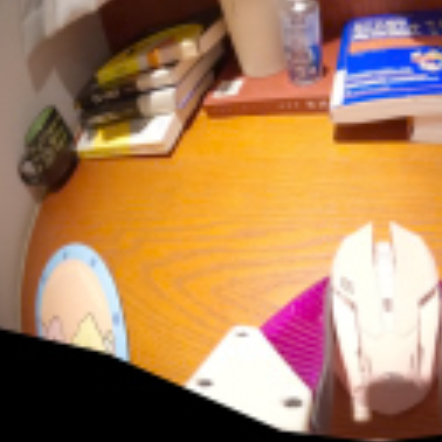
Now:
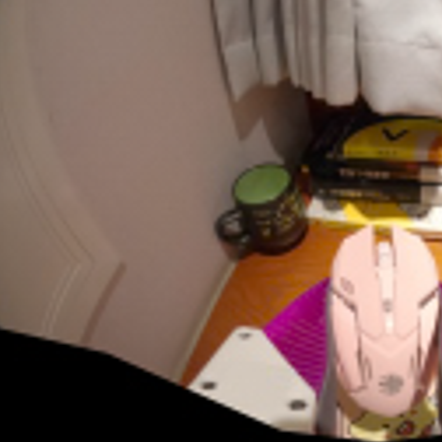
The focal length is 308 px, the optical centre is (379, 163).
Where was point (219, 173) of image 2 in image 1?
[18, 123]
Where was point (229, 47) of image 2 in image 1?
[26, 19]
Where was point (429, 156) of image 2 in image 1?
[148, 61]
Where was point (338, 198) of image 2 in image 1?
[93, 126]
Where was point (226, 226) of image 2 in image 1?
[23, 169]
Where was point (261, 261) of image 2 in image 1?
[50, 199]
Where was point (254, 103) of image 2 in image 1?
[46, 57]
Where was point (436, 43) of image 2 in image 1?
out of view
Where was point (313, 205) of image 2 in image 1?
[82, 138]
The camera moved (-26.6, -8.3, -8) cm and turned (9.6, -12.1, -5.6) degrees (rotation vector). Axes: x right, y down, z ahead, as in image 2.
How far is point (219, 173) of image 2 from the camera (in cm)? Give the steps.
Same point in image 1: (18, 123)
Lens distortion: too large to triangulate
Depth by eye ≈ 35.0 cm
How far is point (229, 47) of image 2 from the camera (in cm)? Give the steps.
Same point in image 1: (26, 19)
Lens distortion: too large to triangulate
Depth by eye ≈ 31.5 cm
